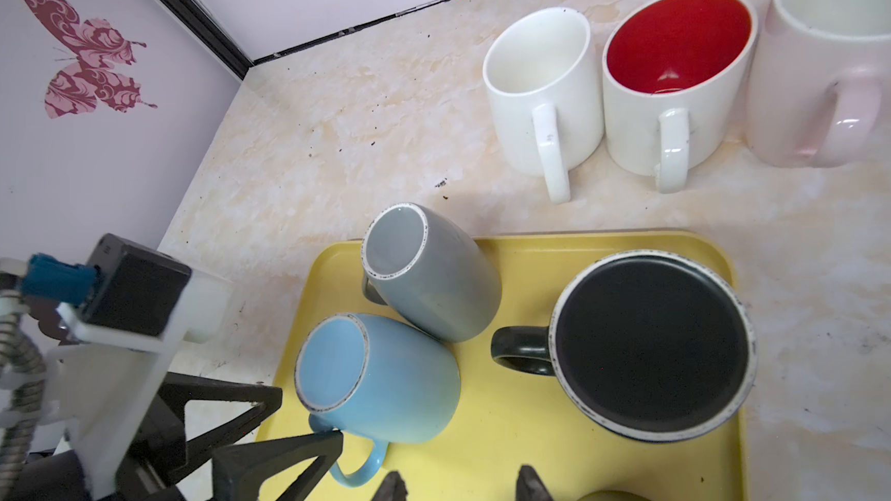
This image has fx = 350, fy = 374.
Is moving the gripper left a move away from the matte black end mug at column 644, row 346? yes
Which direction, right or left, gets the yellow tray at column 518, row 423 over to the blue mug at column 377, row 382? left
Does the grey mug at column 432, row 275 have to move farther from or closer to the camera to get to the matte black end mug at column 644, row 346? closer
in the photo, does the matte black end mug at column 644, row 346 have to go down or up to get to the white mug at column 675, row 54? up
